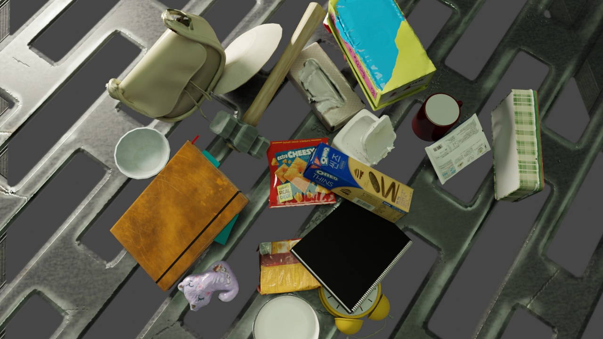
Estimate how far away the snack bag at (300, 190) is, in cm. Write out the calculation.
Opposite edges: (300, 139), (300, 206)
Physical span: about 13.2 cm
Apparent span = 206 - 139 = 67 px
Focal length: about 430 px
Distance = focal length * physical span / apparent span = 430 * 13.2 / 67 = 84.7 cm
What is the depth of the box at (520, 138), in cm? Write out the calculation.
Opposite edges: (512, 89), (519, 200)
Physical span: about 21.9 cm
Apparent span = sqrt((519 - 512)^2 + (200 - 89)^2) = 111 px
Distance = focal length * physical span / apparent span = 430 * 21.9 / 111 = 84.8 cm
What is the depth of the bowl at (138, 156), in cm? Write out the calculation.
Opposite edges: (113, 153), (170, 153)
Physical span: about 11.1 cm
Apparent span = 170 - 113 = 57 px
Distance = focal length * physical span / apparent span = 430 * 11.1 / 57 = 83.7 cm
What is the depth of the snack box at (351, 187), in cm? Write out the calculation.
Opposite edges: (309, 158), (409, 209)
Physical span: about 21.2 cm
Apparent span = sqrt((409 - 309)^2 + (209 - 158)^2) = 112 px
Distance = focal length * physical span / apparent span = 430 * 21.2 / 112 = 81.4 cm
